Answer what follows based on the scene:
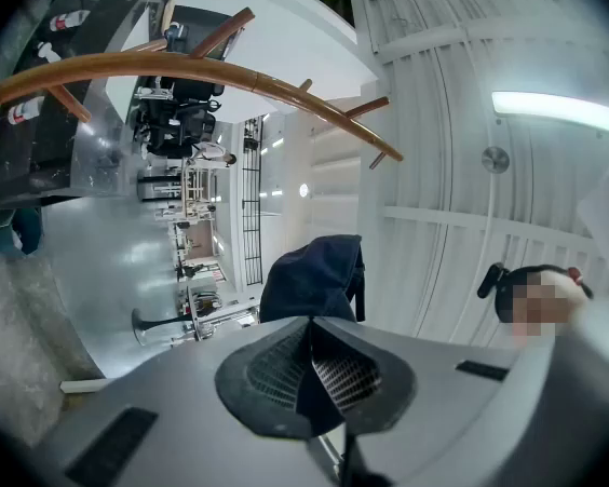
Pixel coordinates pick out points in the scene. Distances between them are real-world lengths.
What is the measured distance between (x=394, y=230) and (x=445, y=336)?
130.7 cm

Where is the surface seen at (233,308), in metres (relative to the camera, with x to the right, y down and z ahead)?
(-2.679, 2.467, 5.725)

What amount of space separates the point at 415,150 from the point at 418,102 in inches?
22.14

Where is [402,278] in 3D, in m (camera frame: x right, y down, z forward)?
(1.096, 0.398, 1.653)

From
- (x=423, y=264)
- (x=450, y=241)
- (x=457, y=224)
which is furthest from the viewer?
(x=423, y=264)

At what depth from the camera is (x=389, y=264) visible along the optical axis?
5.778 feet

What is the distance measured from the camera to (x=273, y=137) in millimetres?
6369

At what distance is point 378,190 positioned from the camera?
1.54m

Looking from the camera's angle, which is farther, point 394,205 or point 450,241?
point 394,205

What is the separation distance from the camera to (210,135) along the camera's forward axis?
7.133 ft

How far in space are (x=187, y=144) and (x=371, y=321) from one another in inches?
158.08

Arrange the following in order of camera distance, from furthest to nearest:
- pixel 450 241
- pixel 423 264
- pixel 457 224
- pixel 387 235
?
pixel 387 235
pixel 423 264
pixel 450 241
pixel 457 224

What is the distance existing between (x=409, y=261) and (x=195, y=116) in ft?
11.05

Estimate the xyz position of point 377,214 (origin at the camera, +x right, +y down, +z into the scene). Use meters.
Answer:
(0.762, -0.303, 1.598)

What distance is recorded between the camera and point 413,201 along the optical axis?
4.776 feet

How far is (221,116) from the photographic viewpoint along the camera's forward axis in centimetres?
350.8

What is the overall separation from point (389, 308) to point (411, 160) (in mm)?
1725

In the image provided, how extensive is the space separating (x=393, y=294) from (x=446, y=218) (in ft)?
3.50

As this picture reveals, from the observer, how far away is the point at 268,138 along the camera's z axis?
6.35 m

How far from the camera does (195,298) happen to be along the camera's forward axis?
5221 mm

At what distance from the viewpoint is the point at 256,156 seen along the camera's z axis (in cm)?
637.7

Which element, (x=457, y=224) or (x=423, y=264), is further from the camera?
(x=423, y=264)

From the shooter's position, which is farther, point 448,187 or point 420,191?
point 420,191
